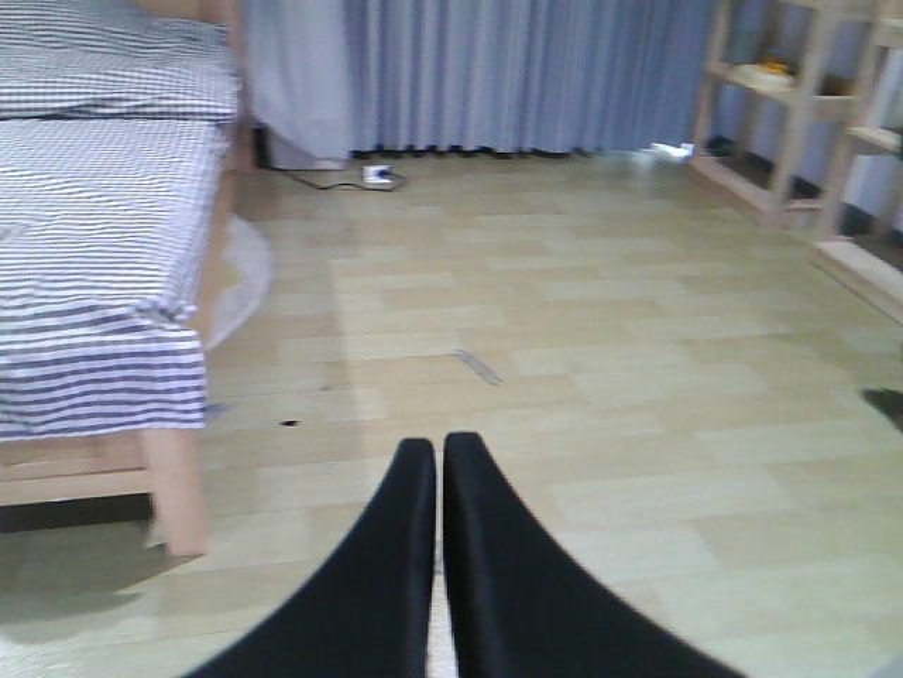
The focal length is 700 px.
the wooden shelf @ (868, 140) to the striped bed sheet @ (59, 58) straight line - 247 centimetres
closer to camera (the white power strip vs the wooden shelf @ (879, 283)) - the wooden shelf
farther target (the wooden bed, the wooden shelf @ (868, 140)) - the wooden shelf
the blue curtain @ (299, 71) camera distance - 283 centimetres
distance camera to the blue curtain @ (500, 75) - 317 centimetres
